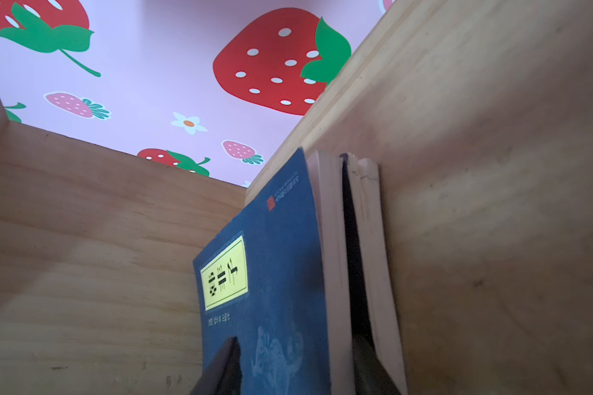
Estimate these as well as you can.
Input: what's the in-plane offset to the navy book at (271,252) from the tool tip's line
Give it in cm. A rough figure will do. Reply in plain English.
Output: Pointing the fingers straight at the navy book at (271,252) calls for a shift of 1 cm to the left and 1 cm up.
Input: Tell me the distance from the camera to the navy book at (271,252). Give it in cm. A rough figure will do. Reply in plain English.
Output: The z-distance from the camera to the navy book at (271,252) is 12 cm.
